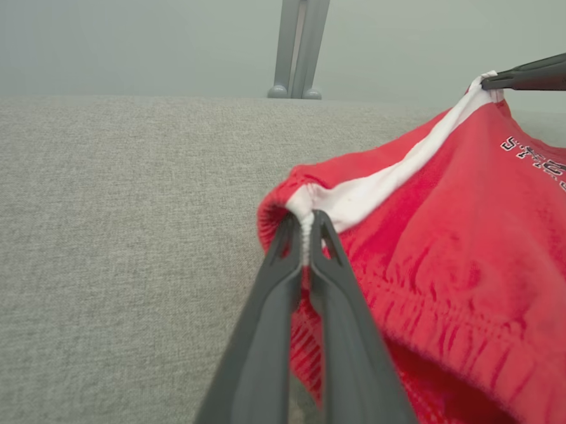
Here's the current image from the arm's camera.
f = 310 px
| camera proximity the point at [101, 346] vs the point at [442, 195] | The point at [101, 346] |
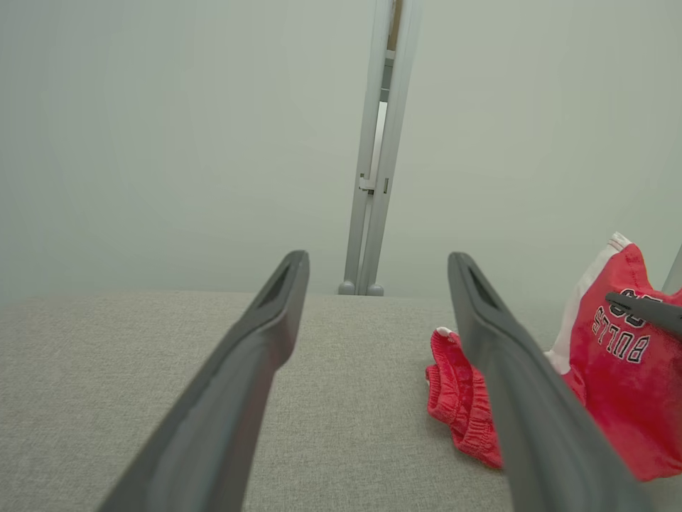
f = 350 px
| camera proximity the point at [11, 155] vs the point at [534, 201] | The point at [11, 155] |
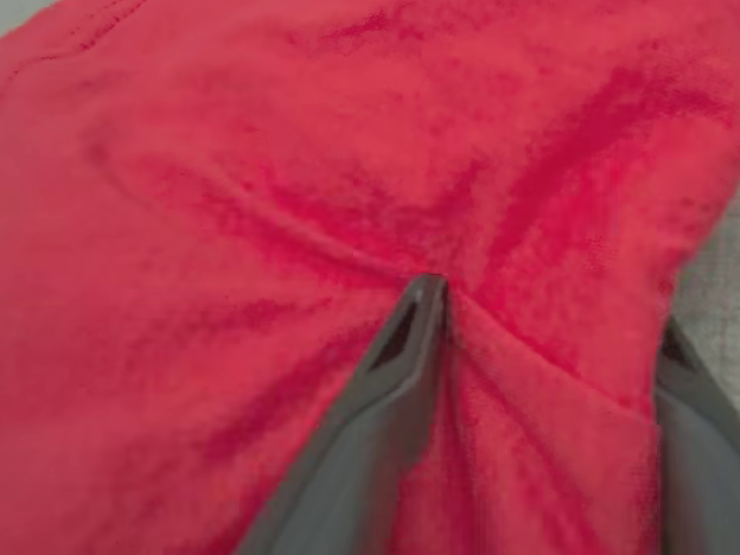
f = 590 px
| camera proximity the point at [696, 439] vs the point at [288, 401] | The point at [696, 439] |
